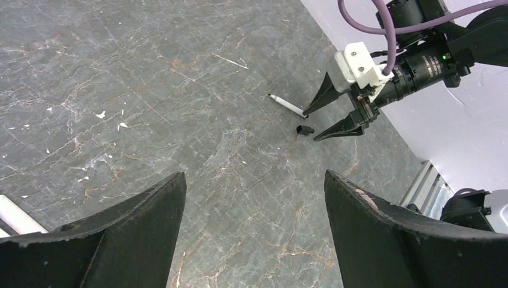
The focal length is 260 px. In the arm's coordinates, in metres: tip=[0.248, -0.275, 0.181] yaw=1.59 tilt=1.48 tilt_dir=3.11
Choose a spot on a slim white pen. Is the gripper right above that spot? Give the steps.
Slim white pen: at (279, 100)
Spot straight below the gripper: (176, 239)
Error right in the picture ~ 0.136 m
Error up in the picture ~ 0.248 m
Picture right, in the arm's axes = (cos(yaw), sin(yaw)) = (cos(1.59), sin(1.59)) = (-0.019, 1.000)
Picture up, in the arm's axes = (-sin(yaw), cos(yaw)) = (-1.000, -0.019)
Move = error right * picture right + error up * picture up = 0.136 * (-0.019, 1.000) + 0.248 * (-1.000, -0.019) = (-0.251, 0.131) m
Target = tip + move = (0.248, -0.275) + (-0.251, 0.131) = (-0.003, -0.144) m
Distance to move = sqrt((-0.251)**2 + 0.131**2) = 0.283 m
Lined up (within 0.02 m)? 0.283 >= 0.02, so no
